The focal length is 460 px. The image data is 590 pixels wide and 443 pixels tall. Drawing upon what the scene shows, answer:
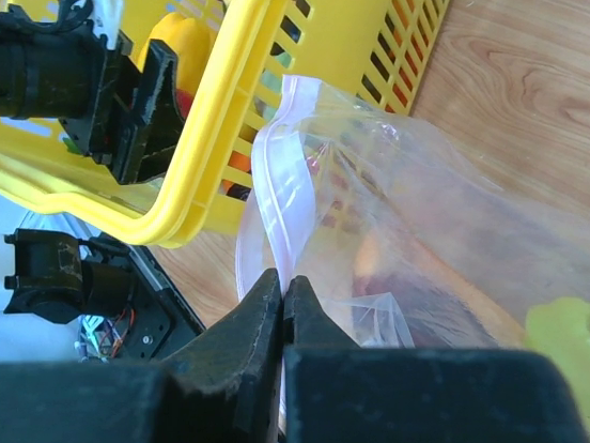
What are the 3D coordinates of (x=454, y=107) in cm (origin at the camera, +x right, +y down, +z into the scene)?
(13.9, -9.9, 39.5)

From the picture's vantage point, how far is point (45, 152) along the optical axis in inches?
16.75

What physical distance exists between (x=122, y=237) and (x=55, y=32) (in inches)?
6.05

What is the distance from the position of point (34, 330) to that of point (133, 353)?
0.775ft

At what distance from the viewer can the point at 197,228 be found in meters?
0.215

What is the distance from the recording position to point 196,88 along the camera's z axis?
45.2 centimetres

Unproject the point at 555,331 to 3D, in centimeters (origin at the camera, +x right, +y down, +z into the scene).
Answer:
(16.2, 6.8, 27.9)

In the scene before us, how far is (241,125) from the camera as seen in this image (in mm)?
217

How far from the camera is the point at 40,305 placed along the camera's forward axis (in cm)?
46.0

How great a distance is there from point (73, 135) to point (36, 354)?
18.46 inches

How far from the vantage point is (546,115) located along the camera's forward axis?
0.351 metres

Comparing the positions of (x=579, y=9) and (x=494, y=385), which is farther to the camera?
(x=579, y=9)

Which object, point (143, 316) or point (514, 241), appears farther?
point (143, 316)

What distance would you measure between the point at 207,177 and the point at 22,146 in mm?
291

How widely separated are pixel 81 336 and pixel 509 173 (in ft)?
1.785

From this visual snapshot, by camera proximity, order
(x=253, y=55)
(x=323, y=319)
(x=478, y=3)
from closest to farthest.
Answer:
(x=323, y=319) < (x=253, y=55) < (x=478, y=3)

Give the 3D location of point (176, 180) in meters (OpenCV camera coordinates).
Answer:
(-0.052, -0.018, 0.202)

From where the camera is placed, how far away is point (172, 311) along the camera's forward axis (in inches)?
20.41

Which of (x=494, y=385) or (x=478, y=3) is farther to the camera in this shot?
(x=478, y=3)

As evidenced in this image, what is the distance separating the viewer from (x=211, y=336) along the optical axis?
92 millimetres

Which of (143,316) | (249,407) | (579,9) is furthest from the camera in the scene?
(143,316)

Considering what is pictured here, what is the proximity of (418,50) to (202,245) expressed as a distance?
305mm

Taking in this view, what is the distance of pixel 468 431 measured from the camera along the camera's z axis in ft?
0.098
